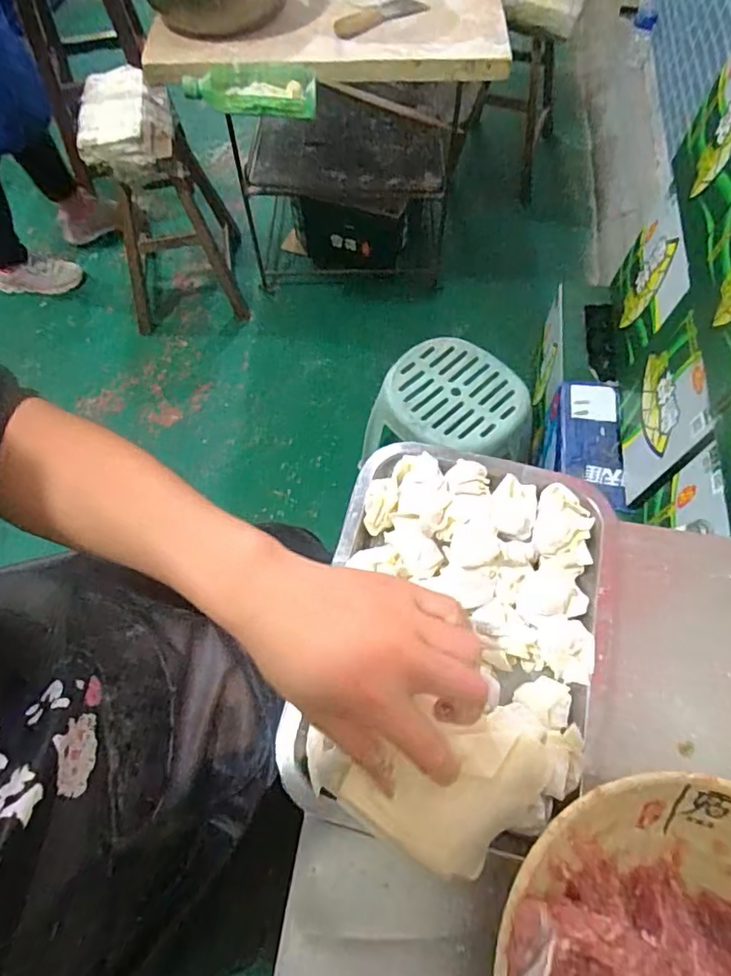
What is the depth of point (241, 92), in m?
0.972
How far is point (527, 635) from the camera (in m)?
0.337
